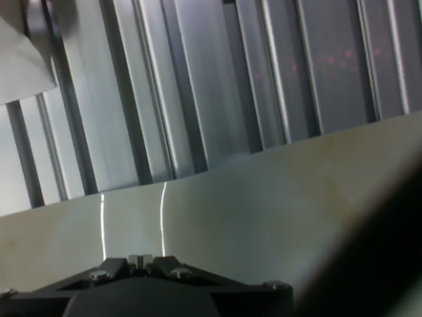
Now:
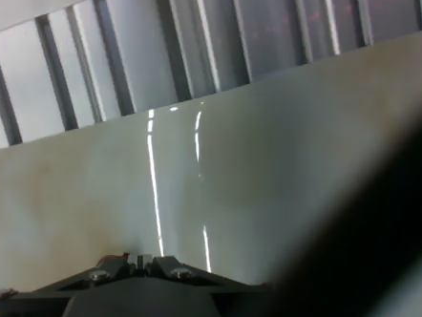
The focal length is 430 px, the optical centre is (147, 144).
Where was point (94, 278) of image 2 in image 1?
on the gripper
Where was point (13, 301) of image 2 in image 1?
on the gripper
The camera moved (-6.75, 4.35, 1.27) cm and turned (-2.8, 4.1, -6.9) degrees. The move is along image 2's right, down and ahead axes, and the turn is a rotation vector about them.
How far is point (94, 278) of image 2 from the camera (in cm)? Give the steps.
Same point in image 1: it moves with the camera, so can't triangulate
Depth ≈ 13.0 cm
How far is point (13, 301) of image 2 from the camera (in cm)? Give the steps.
Same point in image 1: it moves with the camera, so can't triangulate
Depth ≈ 11.2 cm
